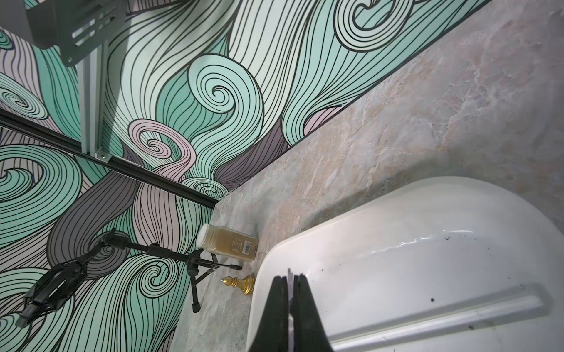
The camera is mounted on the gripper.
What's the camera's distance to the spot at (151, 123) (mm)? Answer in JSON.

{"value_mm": 494}

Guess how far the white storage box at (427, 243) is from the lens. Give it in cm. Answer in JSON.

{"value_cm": 17.0}

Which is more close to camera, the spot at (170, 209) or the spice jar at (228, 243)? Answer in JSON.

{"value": "spice jar at (228, 243)"}

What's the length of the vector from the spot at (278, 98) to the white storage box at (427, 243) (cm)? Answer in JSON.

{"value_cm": 33.7}

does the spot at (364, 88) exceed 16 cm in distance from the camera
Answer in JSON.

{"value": true}

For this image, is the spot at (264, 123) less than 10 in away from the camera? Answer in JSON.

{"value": false}

